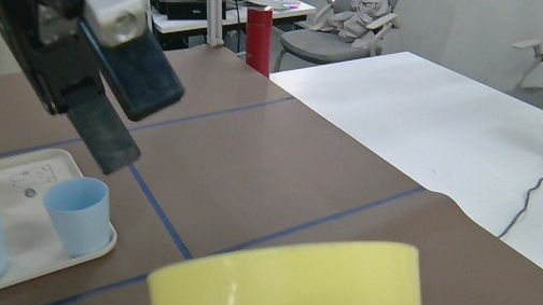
Input: Would you need to add to the pale blue cup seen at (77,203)'s x-coordinate to reach the centre's x?
A. no
B. yes
Output: B.
Input: Suppose I mirror this picture across its vertical axis. Would the pale blue cup then appear on the right or left?
A. left
B. right
Output: B.
